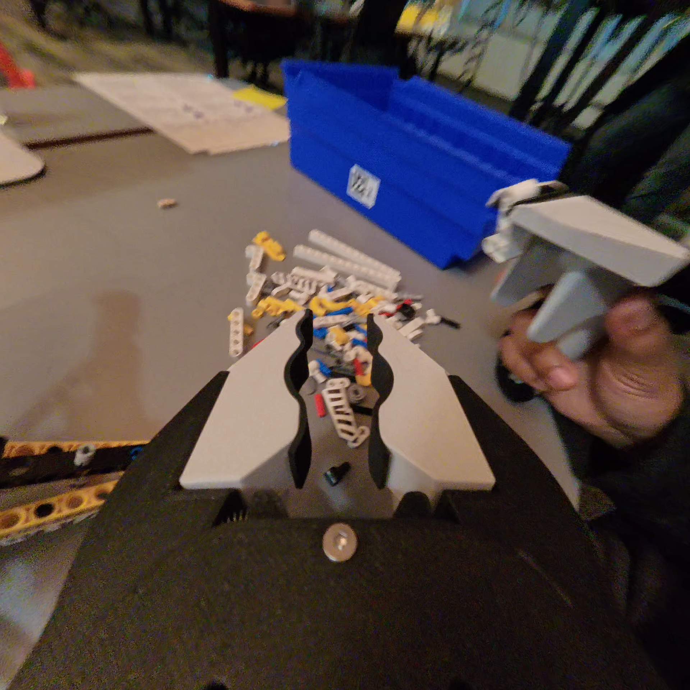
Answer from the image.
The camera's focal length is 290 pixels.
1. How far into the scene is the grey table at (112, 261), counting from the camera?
Looks like 23.3cm.
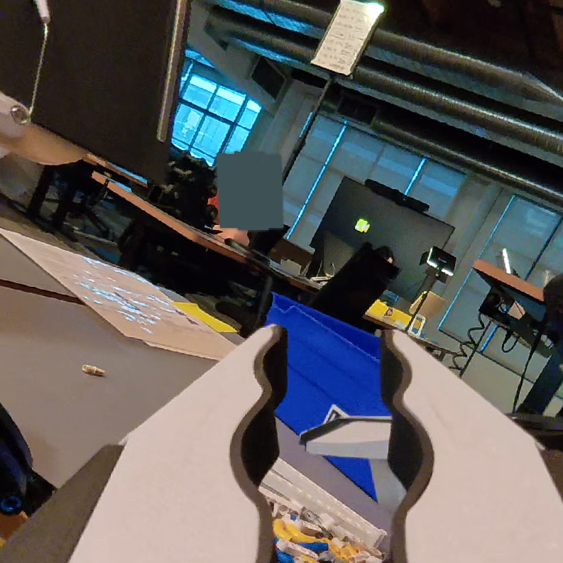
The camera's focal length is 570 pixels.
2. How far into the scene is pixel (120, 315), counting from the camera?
Looks like 62.9cm.
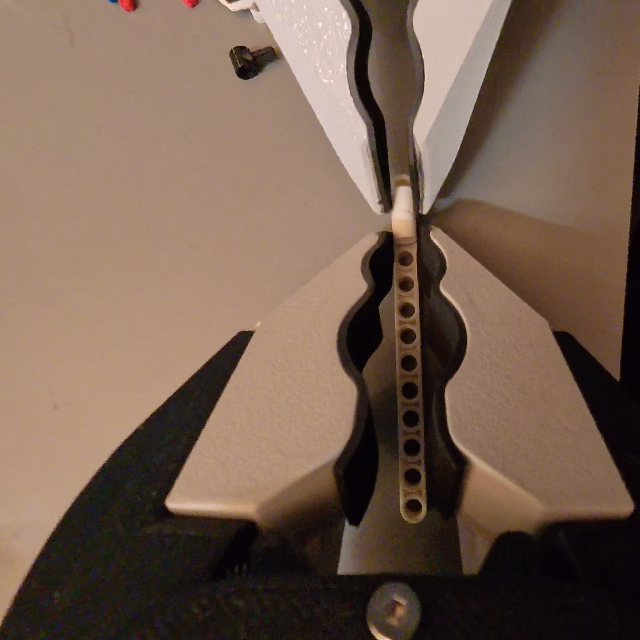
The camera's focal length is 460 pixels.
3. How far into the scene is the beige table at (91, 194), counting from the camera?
Looks like 17.3cm.
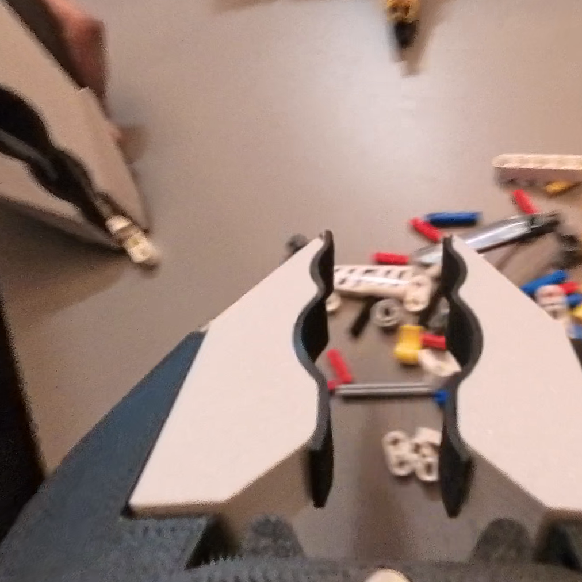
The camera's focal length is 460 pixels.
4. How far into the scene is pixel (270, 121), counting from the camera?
Looks like 24.8cm.
